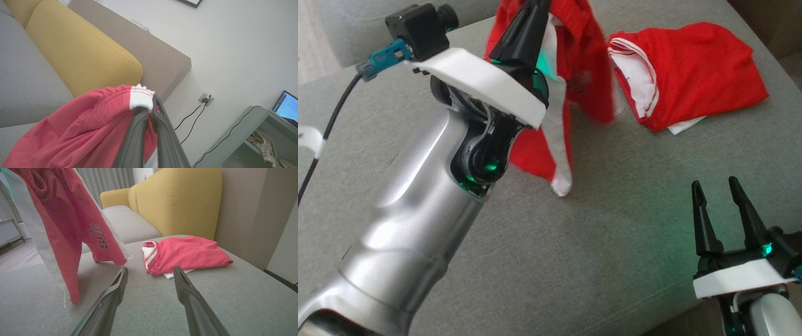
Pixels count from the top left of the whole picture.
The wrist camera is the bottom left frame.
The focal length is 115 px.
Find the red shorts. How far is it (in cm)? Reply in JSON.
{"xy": [58, 214], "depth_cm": 19.4}
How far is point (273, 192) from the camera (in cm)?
43.3
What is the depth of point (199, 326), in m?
0.058
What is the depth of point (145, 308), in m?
0.201
